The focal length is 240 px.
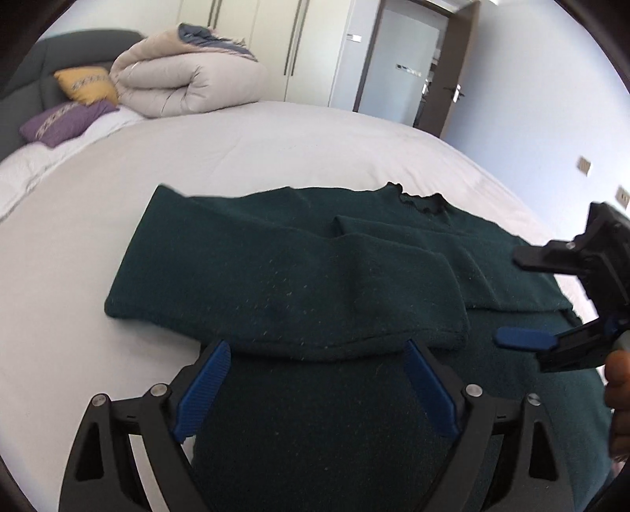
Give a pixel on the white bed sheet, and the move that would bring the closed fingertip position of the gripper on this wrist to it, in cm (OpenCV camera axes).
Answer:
[275,149], offset (-7.7, -27.2, 29.4)

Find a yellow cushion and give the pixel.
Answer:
(84, 84)

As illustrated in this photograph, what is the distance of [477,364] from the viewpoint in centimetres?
14.5

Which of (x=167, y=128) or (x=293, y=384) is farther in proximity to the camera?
(x=167, y=128)

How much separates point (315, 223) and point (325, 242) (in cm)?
4.5

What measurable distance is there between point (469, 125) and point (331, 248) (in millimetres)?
2201

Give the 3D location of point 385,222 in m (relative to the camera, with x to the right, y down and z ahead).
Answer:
(0.083, -0.059, 0.274)

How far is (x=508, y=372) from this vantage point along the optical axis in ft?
0.45

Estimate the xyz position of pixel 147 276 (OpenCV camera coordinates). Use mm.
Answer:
(-121, 3, 144)

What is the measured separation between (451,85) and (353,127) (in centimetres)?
176.0

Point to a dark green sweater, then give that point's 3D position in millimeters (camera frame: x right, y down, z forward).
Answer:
(508,275), at (250, 5, 241)

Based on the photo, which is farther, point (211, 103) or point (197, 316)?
point (211, 103)

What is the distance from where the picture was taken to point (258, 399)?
0.12 m

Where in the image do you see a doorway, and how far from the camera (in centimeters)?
(401, 79), 250.8 centimeters

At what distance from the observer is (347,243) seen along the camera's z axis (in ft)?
0.66

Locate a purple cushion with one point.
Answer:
(63,119)

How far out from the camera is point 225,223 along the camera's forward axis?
19.9 centimetres

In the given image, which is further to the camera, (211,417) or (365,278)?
(365,278)

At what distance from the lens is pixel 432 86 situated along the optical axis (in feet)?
5.57

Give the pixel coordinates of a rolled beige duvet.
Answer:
[184, 86]

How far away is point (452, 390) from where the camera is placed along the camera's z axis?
0.07 metres

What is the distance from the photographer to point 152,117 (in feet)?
2.23

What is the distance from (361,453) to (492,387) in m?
0.11
